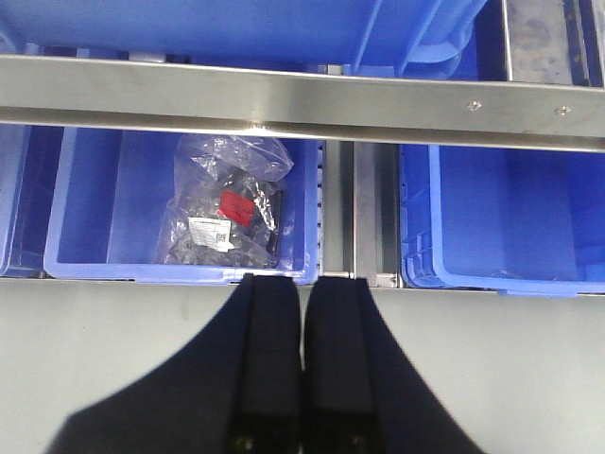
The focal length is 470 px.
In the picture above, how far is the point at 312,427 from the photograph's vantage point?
7.7 cm

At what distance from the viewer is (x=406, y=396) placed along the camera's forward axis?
0.08 m

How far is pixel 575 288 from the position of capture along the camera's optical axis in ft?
2.26

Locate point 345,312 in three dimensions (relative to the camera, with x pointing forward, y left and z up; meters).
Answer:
(0.103, -0.012, -0.023)

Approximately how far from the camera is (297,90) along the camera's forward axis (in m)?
0.27

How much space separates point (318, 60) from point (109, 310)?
0.82 metres

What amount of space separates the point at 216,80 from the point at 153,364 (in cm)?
80.8

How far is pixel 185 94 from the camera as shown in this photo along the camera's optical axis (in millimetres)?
287

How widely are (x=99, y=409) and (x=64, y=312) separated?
981mm

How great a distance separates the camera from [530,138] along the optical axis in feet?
1.14

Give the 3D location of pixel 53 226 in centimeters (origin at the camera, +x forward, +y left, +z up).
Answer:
(64.5, 32.6, -2.8)

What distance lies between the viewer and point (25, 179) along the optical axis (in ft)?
2.21

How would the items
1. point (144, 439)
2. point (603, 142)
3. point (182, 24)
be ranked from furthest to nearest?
point (603, 142)
point (182, 24)
point (144, 439)

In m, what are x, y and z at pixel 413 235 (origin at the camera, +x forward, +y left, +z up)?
(0.769, -0.201, -0.048)

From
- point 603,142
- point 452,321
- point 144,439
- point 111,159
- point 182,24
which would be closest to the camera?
point 144,439

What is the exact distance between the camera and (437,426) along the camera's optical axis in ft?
0.23

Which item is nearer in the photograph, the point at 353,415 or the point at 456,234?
the point at 353,415

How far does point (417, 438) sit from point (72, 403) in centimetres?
105.1

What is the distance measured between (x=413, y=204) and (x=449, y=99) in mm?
500

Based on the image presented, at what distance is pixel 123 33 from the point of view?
0.26m

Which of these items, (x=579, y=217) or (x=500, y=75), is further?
(x=579, y=217)

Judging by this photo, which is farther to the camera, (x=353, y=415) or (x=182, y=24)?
(x=182, y=24)

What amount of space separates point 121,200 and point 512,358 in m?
0.81
